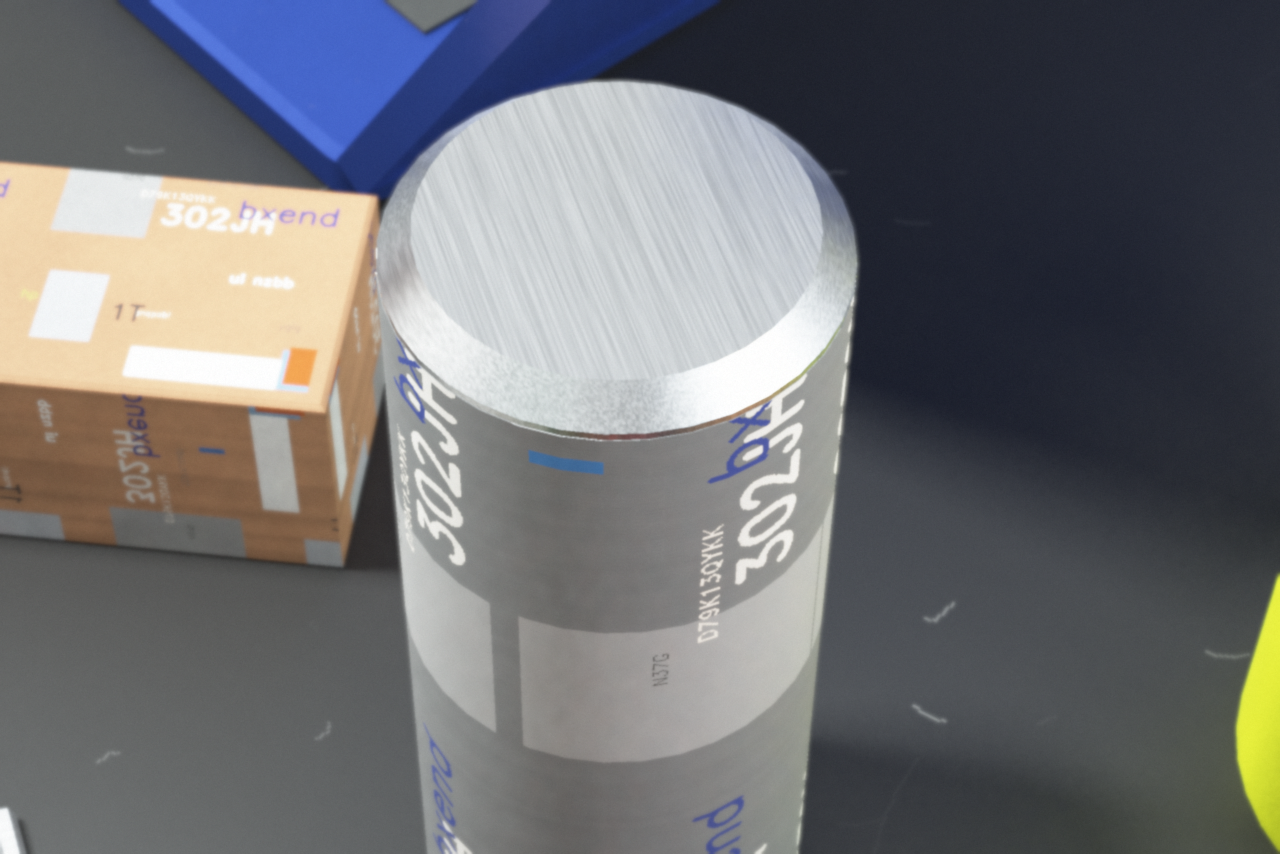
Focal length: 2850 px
The range from the camera to the can near (614, 468) is 30.1 centimeters.
The distance separating the can near (614, 468) and pixel (382, 431) is roughly 16.9 centimeters.
The z-distance from the camera to pixel (491, 813) is 36.3 centimeters.
Pixel (902, 55) is at a depth of 52.4 centimeters.
In camera coordinates, pixel (806, 369) has a depth of 30.4 centimeters.
